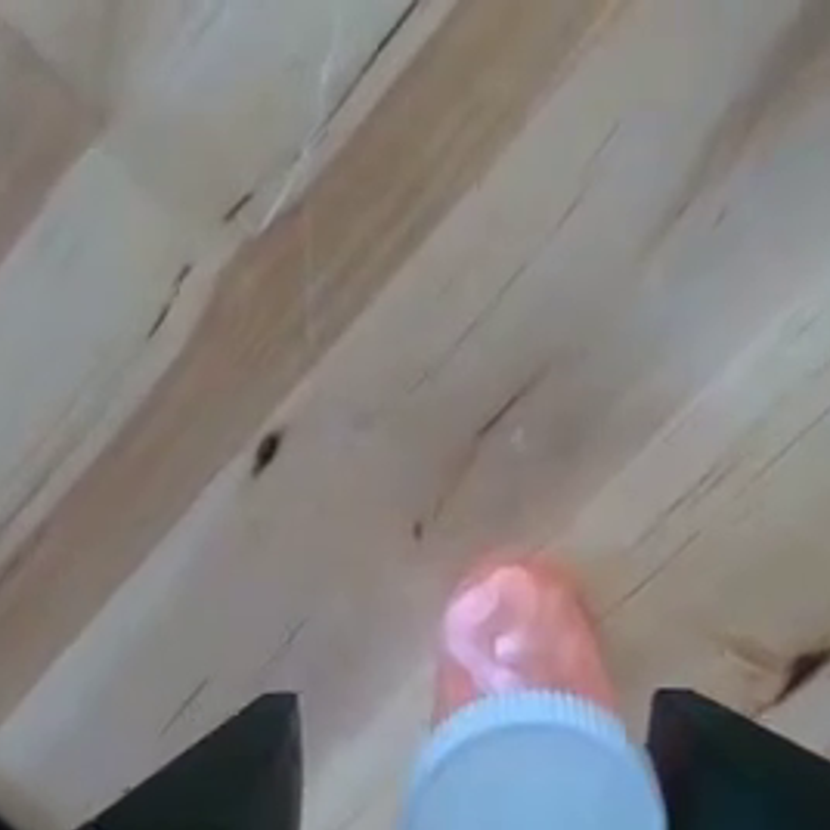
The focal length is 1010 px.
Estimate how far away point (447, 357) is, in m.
0.15
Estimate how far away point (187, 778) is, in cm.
8.2
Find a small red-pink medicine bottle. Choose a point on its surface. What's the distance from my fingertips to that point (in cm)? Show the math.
Where the fingertips would meet: at (495, 728), depth ~ 10.9 cm
Small red-pink medicine bottle: at (534, 825), depth ~ 10.0 cm
Forward = object depth - fingertip depth = 10.0 - 10.9 = -0.9 cm
Right of the fingertips ~ 0.3 cm
Down from the fingertips ~ 0.8 cm
Straight-line distance = sqrt(forward**2 + right**2 + down**2) = sqrt((-0.9)**2 + 0.3**2 + 0.8**2) = 1.2 cm
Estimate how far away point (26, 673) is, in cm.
16.8
